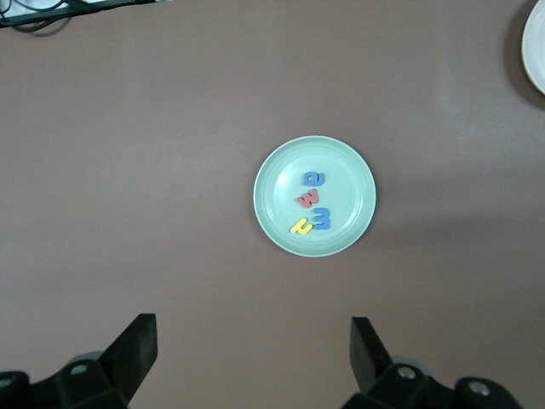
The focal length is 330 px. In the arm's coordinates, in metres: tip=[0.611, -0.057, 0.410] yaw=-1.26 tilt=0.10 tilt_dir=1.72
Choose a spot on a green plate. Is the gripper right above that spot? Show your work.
Green plate: at (277, 221)
Where the gripper would land: (293, 227)
Error right in the picture ~ -0.029 m
Error up in the picture ~ 0.009 m
Picture right, in the arm's axes = (cos(yaw), sin(yaw)) = (cos(-1.26), sin(-1.26)) = (0.306, -0.952)
Picture up, in the arm's axes = (-sin(yaw), cos(yaw)) = (0.952, 0.306)
Move = error right * picture right + error up * picture up = -0.029 * (0.306, -0.952) + 0.009 * (0.952, 0.306) = (0.000, 0.030) m
Target = tip + move = (0.611, -0.057) + (0.000, 0.030) = (0.611, -0.027) m
Distance to move = sqrt(0.000**2 + 0.030**2) = 0.030 m
Lined up (within 0.02 m)? 0.030 >= 0.02, so no
